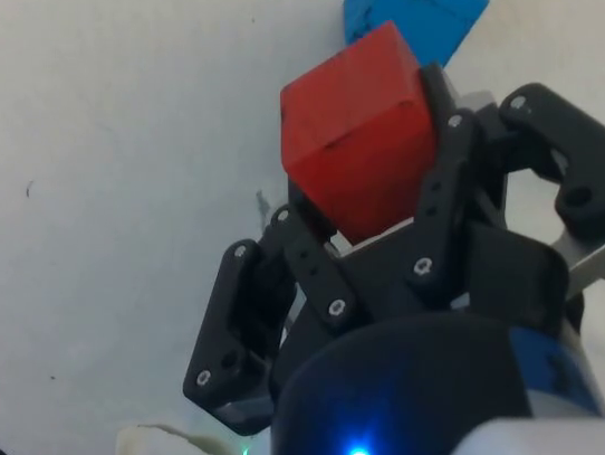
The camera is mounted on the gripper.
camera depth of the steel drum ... not in this picture
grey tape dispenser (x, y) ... not in the image
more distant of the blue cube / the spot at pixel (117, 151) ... the spot at pixel (117, 151)
